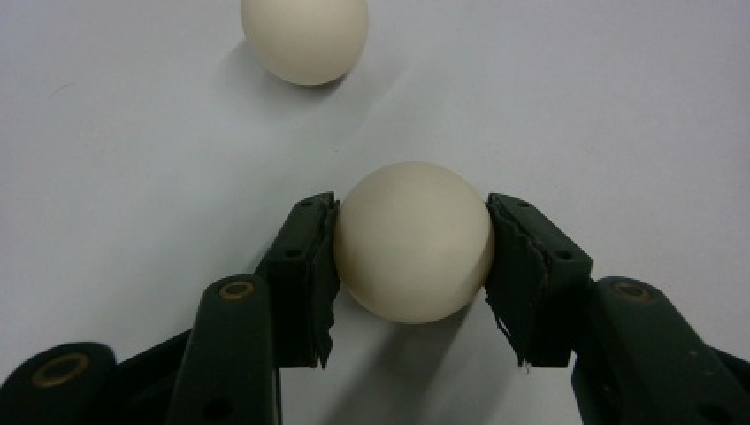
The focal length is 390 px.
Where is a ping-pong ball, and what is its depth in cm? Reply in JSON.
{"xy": [413, 231], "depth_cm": 7.0}
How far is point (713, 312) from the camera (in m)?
0.113
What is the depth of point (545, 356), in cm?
7.0
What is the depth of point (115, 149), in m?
0.131
